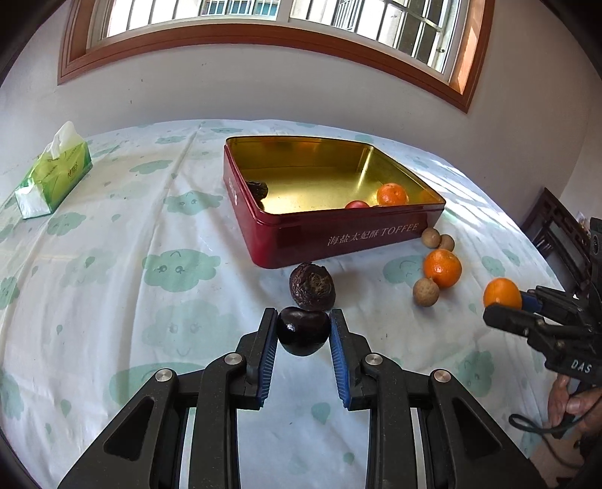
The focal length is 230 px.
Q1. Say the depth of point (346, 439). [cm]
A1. 10.0 cm

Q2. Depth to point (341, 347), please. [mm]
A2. 88 mm

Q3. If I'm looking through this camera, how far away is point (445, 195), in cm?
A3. 39.8 cm

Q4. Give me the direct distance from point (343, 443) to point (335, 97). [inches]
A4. 30.2 in

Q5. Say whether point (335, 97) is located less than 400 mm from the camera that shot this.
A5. No

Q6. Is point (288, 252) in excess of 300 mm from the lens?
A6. No

